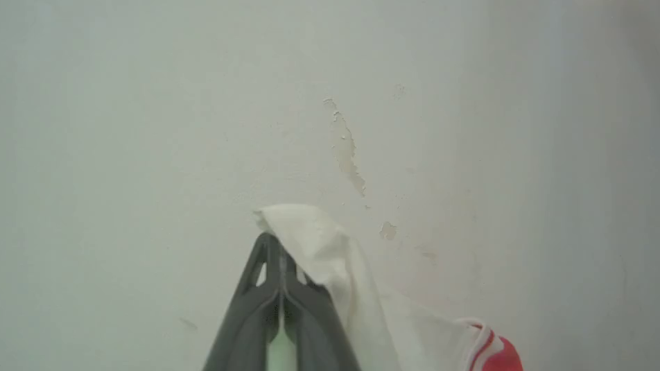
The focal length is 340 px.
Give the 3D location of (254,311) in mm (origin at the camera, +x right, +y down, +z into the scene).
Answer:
(-16, 27, 71)

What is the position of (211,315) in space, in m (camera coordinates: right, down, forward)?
(-0.081, 0.090, 0.226)

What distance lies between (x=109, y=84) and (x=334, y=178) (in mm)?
178

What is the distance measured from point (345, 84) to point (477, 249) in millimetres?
182

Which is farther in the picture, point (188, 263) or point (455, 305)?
point (455, 305)

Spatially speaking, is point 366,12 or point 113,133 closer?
point 113,133

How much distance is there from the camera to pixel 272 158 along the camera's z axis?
0.856 ft

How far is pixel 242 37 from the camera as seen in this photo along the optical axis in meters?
0.282

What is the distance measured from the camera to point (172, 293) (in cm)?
21.9

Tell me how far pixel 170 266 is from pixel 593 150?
1.344 ft

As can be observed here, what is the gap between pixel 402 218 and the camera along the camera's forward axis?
28.5 centimetres

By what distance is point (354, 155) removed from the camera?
28.3 cm

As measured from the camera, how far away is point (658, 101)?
41.5cm

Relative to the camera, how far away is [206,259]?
230 millimetres

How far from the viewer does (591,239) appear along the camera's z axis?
1.159ft

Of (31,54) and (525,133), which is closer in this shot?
(31,54)

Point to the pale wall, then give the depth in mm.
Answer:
(128, 123), 227 mm

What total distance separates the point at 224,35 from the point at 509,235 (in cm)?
29.8
